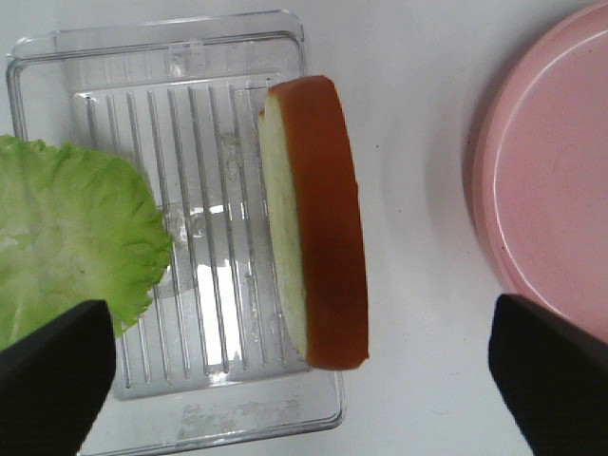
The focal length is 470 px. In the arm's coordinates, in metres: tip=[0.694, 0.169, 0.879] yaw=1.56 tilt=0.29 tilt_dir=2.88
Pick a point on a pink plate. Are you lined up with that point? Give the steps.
Pink plate: at (541, 157)
Going straight down, the gripper lands at: (297, 314)
Error right in the picture ≈ 0.150 m
Error up in the picture ≈ 0.051 m
Picture right, in the arm's axes = (cos(yaw), sin(yaw)) = (cos(1.56), sin(1.56)) = (0.011, 1.000)
Picture up, in the arm's axes = (-sin(yaw), cos(yaw)) = (-1.000, 0.011)
Move = error right × picture right + error up × picture up = 0.150 × (0.011, 1.000) + 0.051 × (-1.000, 0.011) = (-0.049, 0.151) m
Goal = tip + move = (0.694, 0.169) + (-0.049, 0.151) = (0.645, 0.320) m
Length of the move = √((-0.049)² + 0.151²) = 0.159 m
Lined up (within 0.02 m)? 0.159 ≥ 0.02, so no
